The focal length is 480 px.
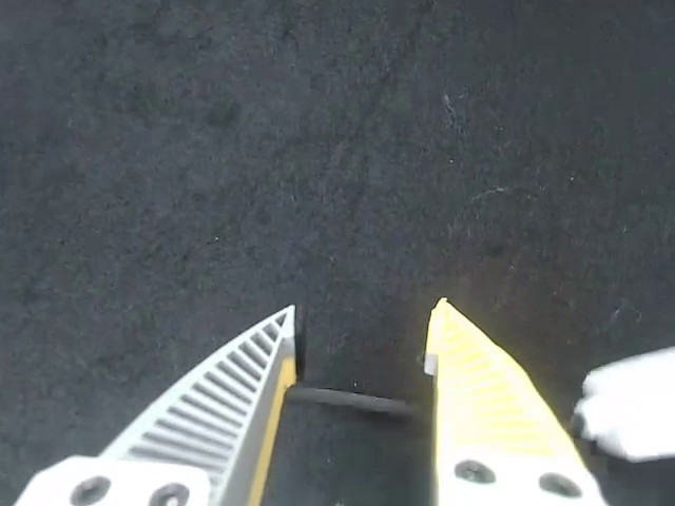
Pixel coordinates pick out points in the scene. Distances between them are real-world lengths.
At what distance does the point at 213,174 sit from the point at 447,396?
0.435ft

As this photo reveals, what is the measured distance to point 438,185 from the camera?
20.3 centimetres

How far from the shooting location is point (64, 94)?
19.5 cm

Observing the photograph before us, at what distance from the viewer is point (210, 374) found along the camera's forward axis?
0.321 ft

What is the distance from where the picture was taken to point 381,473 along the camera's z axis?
0.168 metres

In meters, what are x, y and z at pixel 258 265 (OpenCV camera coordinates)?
(-0.026, 0.007, 0.184)

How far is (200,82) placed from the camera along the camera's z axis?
0.204 meters

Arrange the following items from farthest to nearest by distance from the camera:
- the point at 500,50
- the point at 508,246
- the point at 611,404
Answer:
the point at 500,50 > the point at 508,246 > the point at 611,404

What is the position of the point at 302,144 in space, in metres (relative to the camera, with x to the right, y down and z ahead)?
(-0.010, -0.043, 0.201)

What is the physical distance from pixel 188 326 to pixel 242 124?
0.085 metres

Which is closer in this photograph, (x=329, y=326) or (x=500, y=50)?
(x=329, y=326)

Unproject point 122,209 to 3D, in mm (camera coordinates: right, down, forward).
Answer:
(-78, -15, 185)

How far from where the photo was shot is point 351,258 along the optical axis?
18.9 centimetres

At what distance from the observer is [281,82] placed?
8.20 inches

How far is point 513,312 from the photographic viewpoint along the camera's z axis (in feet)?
0.626

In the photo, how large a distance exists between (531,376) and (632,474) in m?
0.051

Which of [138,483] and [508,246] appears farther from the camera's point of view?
[508,246]

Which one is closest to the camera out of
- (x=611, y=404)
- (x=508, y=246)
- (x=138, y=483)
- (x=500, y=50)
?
(x=138, y=483)

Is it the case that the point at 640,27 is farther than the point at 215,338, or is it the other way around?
the point at 640,27

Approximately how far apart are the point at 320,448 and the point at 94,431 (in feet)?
0.251

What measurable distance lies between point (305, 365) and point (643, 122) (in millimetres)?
194

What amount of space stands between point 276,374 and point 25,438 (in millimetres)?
109

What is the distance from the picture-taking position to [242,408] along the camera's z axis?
90mm
